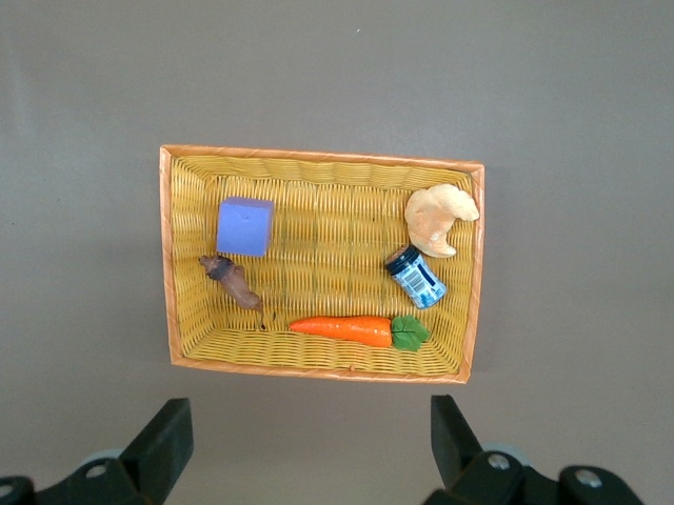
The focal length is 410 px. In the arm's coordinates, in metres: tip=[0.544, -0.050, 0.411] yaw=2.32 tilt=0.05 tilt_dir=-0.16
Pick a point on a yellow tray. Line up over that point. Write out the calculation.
Yellow tray: pixel (322, 158)
Going straight down, the gripper lands at: (341, 253)
Gap right in the image ~ -0.019 m
Gap up in the image ~ 0.124 m
Image right, in the arm's axes = (cos(yaw), sin(yaw)) = (cos(2.32), sin(2.32)) = (-0.681, 0.732)
Image up, in the arm's axes = (-sin(yaw), cos(yaw)) = (-0.732, -0.681)
Move = gap right * image right + gap up * image up = -0.019 * (-0.681, 0.732) + 0.124 * (-0.732, -0.681) = (-0.078, -0.098) m
New position = tip + move = (0.544, -0.050) + (-0.078, -0.098) = (0.466, -0.148) m
Distance to move = sqrt((-0.078)**2 + (-0.098)**2) = 0.125 m
Lined up before moving (within 0.02 m)? 0.125 >= 0.02, so no
